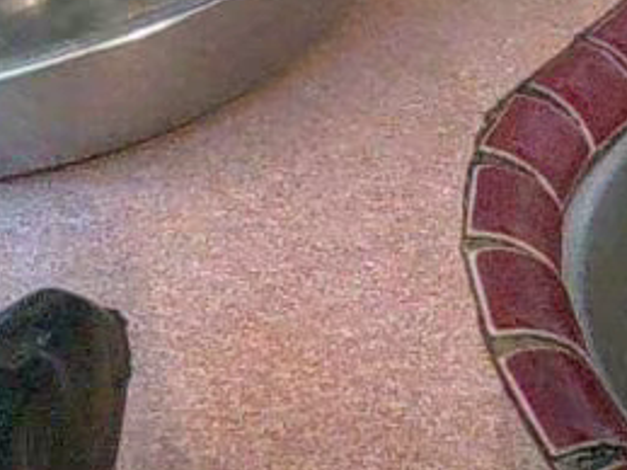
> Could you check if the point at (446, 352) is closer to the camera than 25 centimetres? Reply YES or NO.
YES
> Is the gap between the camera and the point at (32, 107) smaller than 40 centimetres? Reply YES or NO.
YES
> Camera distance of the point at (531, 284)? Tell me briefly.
Estimated at 14.5 centimetres.
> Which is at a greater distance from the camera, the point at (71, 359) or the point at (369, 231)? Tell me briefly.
The point at (369, 231) sits farther back.
